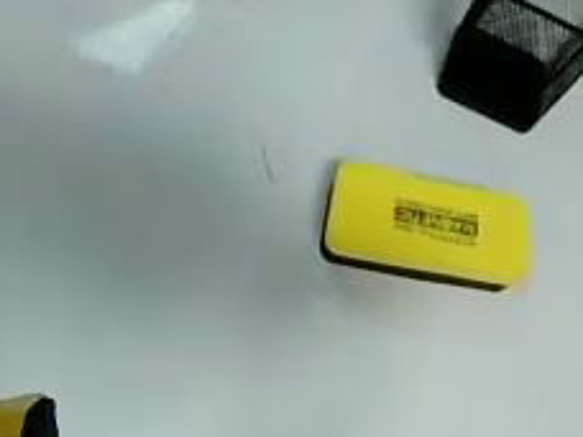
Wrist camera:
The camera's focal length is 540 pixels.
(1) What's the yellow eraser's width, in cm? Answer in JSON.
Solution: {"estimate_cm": 5.2}
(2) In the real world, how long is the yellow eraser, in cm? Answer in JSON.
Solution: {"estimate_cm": 10.8}
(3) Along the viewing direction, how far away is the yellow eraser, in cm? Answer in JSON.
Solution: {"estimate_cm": 27.4}
